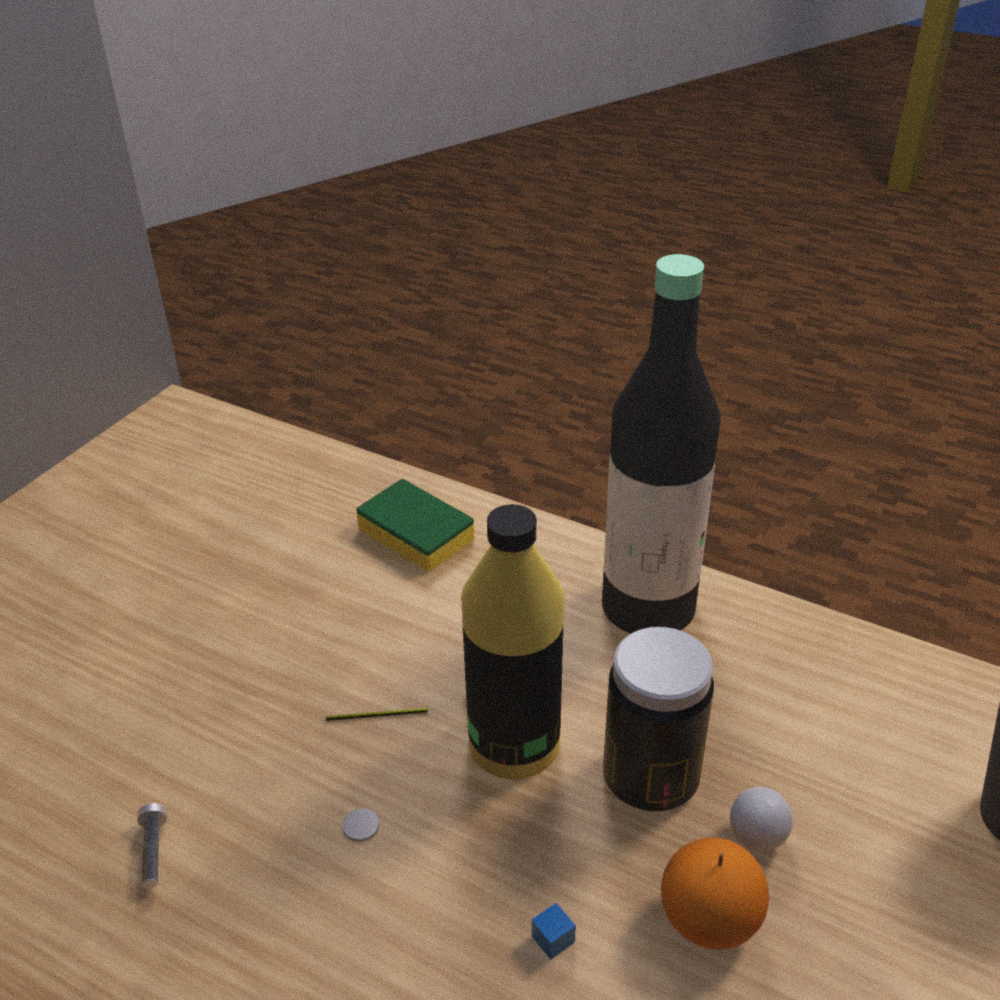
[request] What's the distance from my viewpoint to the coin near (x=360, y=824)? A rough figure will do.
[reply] 74 cm.
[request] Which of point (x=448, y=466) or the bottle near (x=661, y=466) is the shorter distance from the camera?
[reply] The bottle near (x=661, y=466).
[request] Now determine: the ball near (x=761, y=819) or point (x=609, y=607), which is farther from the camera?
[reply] Point (x=609, y=607).
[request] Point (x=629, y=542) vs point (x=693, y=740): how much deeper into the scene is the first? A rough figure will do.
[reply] 12 cm.
